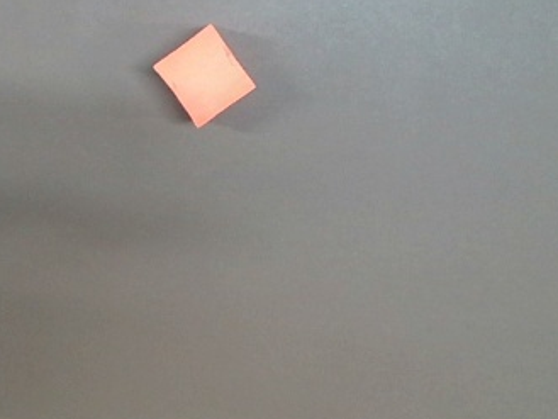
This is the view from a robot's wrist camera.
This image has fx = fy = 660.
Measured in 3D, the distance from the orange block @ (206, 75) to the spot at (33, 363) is 346 mm.
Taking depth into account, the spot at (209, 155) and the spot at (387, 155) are 162 mm apart.
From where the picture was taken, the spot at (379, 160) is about 618 mm away.
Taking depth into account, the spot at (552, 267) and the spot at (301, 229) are 237 mm apart.
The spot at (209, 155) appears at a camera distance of 605 mm.
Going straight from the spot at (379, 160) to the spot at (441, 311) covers 163 mm.
